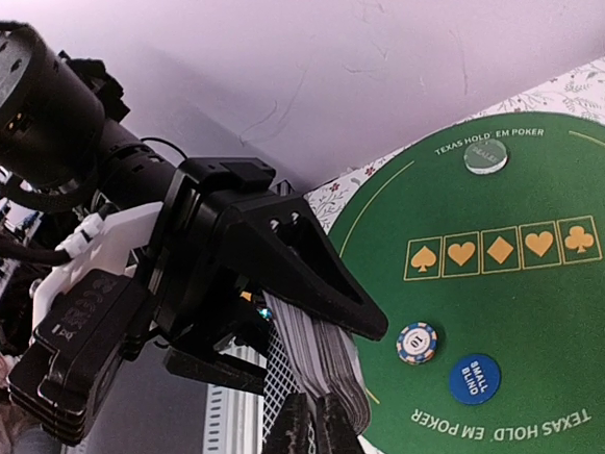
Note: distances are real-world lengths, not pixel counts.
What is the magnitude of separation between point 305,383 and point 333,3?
1.656ft

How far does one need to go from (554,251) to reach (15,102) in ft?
1.402

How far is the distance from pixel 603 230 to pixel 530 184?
11.1 cm

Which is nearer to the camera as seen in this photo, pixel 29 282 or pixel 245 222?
pixel 245 222

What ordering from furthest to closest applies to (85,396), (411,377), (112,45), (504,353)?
(112,45) → (411,377) → (504,353) → (85,396)

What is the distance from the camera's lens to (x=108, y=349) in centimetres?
8.0

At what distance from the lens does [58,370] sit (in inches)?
2.62

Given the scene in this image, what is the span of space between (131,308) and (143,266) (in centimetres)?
5.0

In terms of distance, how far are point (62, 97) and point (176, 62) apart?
441 millimetres

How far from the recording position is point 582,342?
236 millimetres

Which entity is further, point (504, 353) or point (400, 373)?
point (400, 373)

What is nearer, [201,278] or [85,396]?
[85,396]

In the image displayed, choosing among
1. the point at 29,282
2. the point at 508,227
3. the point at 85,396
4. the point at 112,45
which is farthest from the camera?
the point at 29,282

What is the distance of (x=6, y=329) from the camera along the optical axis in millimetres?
2242

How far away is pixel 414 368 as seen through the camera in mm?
320

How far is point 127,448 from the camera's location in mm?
446

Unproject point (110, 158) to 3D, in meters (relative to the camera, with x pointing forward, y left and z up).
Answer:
(0.163, 0.099, 0.035)

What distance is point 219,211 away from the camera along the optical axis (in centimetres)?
12.5

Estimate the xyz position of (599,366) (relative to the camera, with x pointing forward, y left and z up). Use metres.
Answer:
(0.214, -0.255, -0.120)

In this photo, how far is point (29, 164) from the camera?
12.1cm

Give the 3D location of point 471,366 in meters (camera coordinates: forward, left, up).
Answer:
(0.286, -0.155, -0.129)

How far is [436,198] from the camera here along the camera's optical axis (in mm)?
438

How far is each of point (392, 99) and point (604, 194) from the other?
1.192 feet
